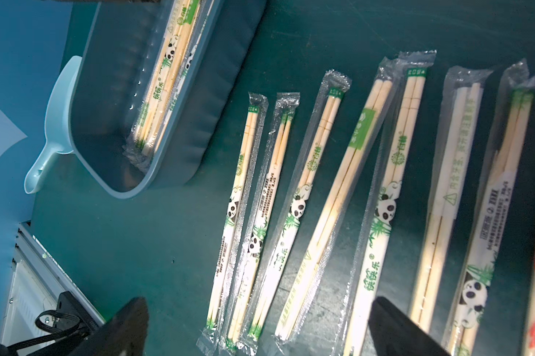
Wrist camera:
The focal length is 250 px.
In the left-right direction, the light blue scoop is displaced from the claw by 300 millimetres to the left.
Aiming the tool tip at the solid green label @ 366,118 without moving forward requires 80 millimetres to the right and 47 millimetres up.
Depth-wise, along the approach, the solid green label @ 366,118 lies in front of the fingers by 113 millimetres.
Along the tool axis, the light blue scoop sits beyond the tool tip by 292 millimetres.
